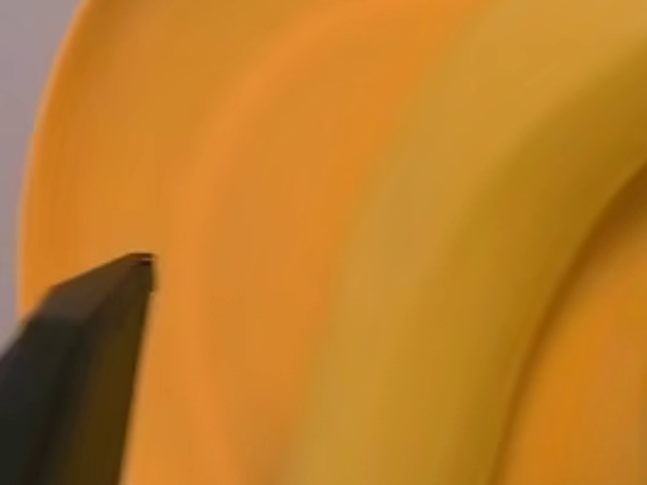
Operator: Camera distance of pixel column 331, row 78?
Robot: Around 16.6 cm
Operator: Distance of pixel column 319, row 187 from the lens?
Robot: Around 17.0 cm
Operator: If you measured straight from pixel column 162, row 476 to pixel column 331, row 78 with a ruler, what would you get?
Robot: Around 8.7 cm
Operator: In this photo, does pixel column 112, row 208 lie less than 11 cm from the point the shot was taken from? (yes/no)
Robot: No
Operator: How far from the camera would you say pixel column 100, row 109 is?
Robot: Around 18.6 cm
